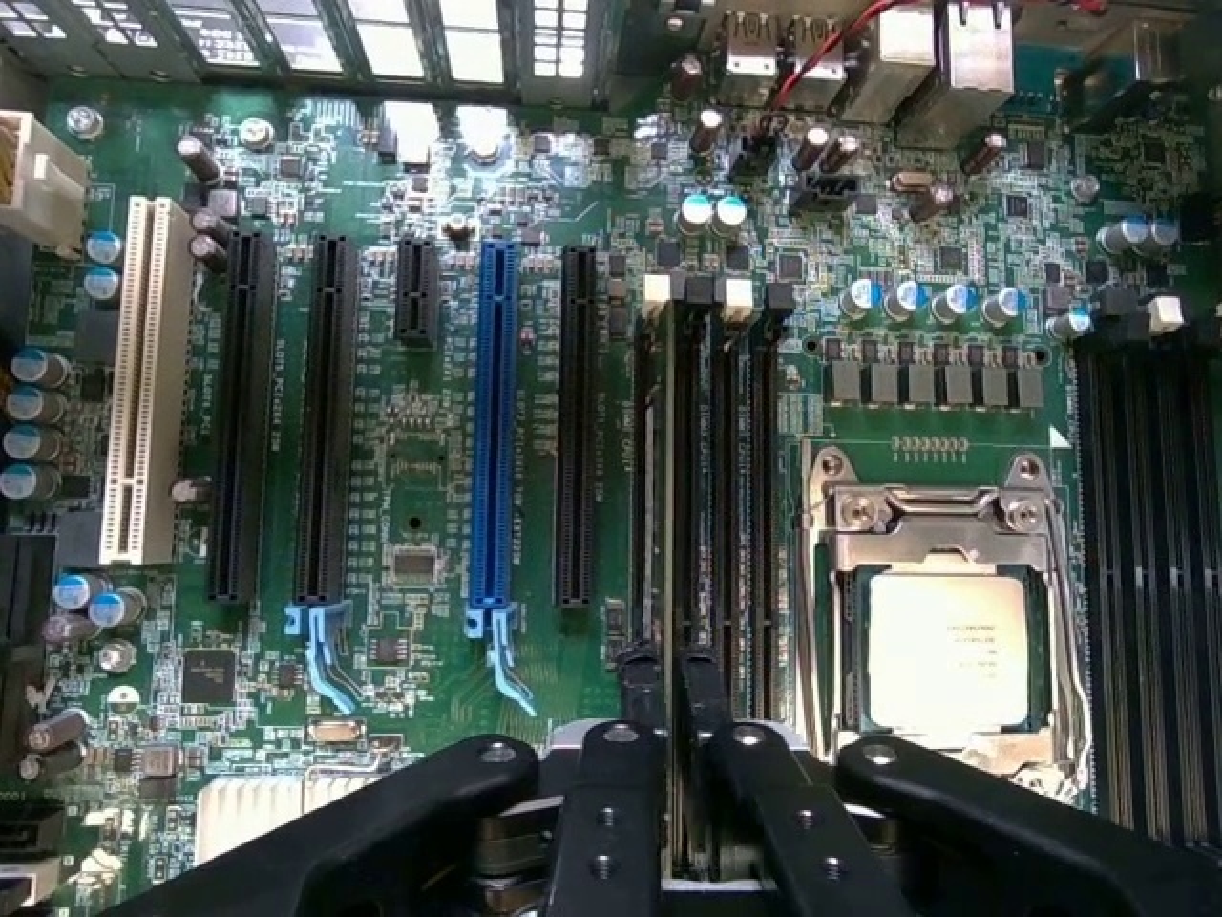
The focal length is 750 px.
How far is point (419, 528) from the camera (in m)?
0.188
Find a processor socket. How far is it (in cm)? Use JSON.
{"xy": [951, 650], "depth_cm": 19.0}
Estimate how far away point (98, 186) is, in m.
0.188
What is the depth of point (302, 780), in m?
0.177
